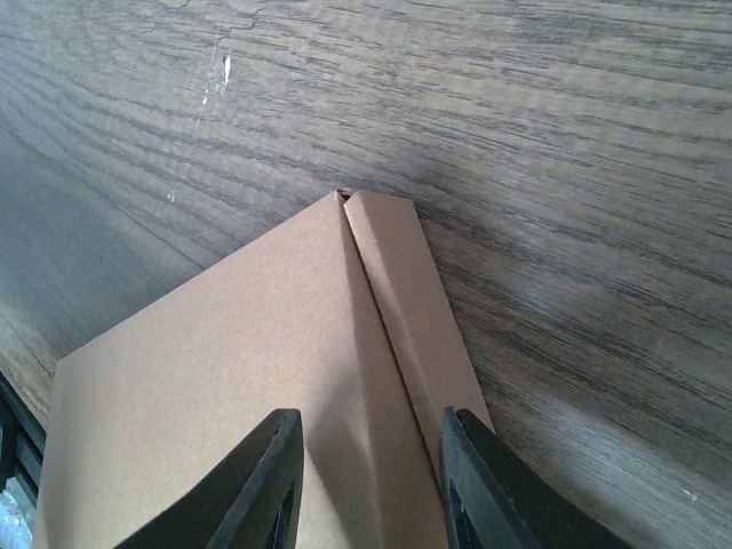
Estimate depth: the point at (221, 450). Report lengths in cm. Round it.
~13 centimeters
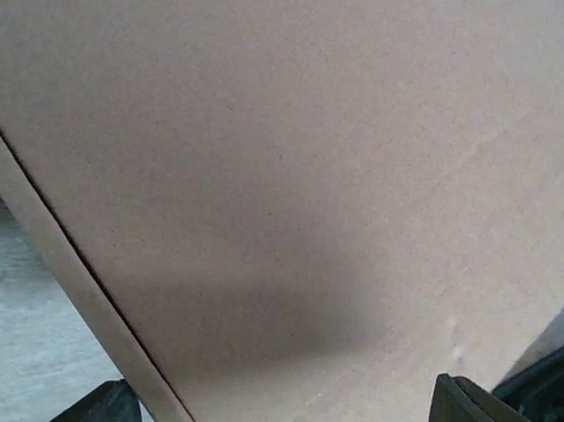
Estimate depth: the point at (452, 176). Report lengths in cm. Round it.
~13 centimeters
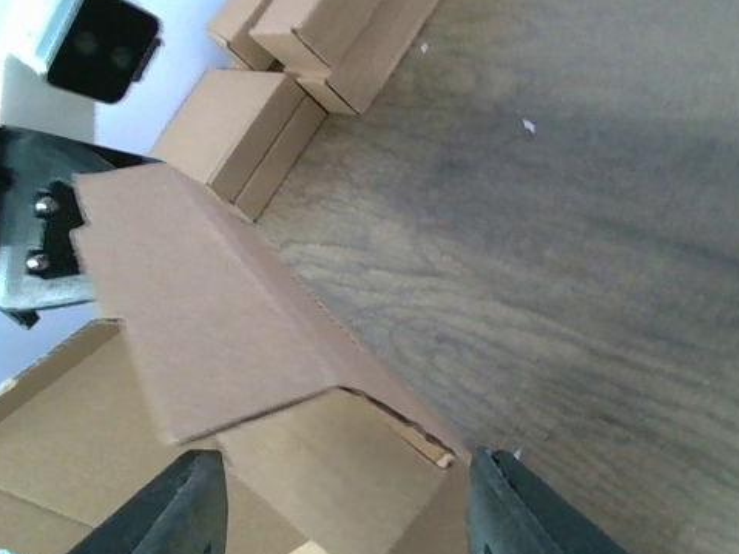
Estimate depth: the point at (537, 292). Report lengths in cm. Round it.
~36 centimeters
